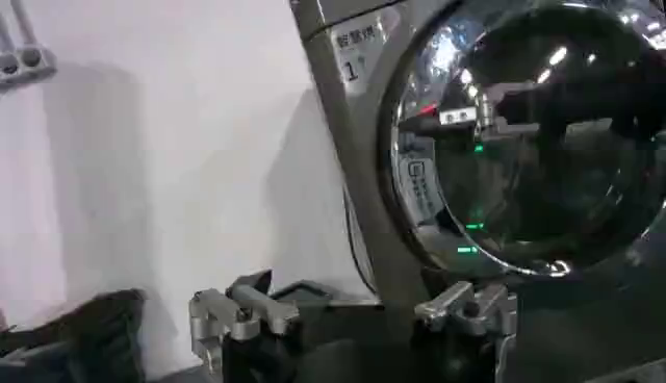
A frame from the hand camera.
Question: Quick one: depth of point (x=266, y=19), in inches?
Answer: 54.5 in

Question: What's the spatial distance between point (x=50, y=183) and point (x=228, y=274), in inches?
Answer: 33.3 in

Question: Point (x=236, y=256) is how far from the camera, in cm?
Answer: 138.1 cm

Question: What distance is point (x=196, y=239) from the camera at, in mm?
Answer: 1393 mm

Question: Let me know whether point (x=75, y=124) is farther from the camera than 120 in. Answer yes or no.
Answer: no

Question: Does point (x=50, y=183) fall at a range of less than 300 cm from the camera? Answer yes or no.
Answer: yes

